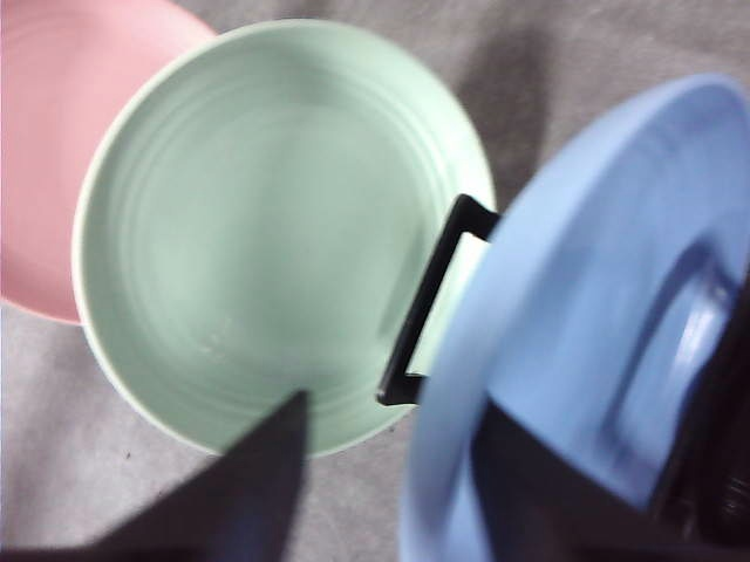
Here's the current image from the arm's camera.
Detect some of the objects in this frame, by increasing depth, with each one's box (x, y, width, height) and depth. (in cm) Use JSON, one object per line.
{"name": "light green plate", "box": [73, 20, 420, 433], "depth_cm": 24.4}
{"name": "pink plate", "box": [1, 0, 213, 323], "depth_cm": 31.3}

